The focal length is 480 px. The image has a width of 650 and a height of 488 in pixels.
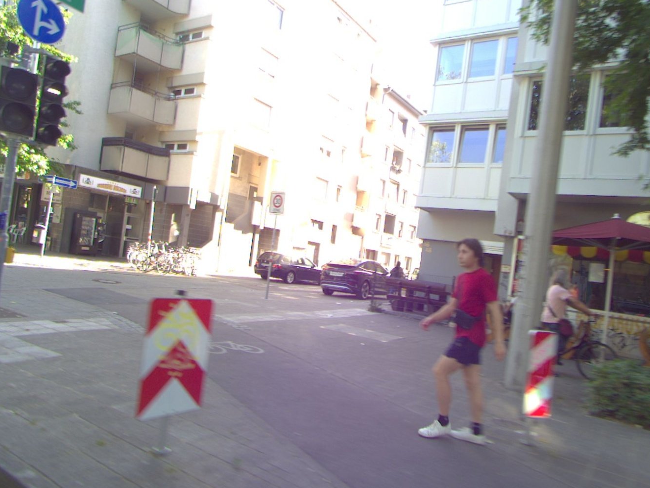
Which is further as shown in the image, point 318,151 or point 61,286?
point 318,151

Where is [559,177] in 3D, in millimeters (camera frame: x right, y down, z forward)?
(3175, -858, 6484)

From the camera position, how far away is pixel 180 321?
850cm

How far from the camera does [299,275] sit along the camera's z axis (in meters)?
24.4

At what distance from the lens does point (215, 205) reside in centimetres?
2504

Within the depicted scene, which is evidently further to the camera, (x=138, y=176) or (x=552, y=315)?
(x=138, y=176)

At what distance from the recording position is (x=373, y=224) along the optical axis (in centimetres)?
3872

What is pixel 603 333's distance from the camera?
10986mm

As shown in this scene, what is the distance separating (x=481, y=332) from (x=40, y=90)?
5992 mm

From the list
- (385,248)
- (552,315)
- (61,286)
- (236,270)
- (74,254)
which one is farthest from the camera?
(385,248)

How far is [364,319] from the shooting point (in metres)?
12.3

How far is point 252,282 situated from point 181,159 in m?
7.11

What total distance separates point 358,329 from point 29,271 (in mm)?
9758

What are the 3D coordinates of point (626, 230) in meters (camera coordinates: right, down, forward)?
(5.65, -0.24, 8.91)

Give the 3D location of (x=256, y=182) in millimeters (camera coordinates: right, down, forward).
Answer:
(-4081, -3520, 29177)

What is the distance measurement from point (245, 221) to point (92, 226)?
24.8 feet

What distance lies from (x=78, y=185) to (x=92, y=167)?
2.78 meters

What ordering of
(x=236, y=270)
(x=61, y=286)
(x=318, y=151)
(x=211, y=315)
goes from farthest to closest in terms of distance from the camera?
(x=318, y=151) → (x=236, y=270) → (x=61, y=286) → (x=211, y=315)

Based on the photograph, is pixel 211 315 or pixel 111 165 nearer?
pixel 211 315

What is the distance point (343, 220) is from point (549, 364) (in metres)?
30.9

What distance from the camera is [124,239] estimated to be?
24.2 metres

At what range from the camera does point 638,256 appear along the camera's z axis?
10.8 meters

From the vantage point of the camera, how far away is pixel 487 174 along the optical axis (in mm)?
15054
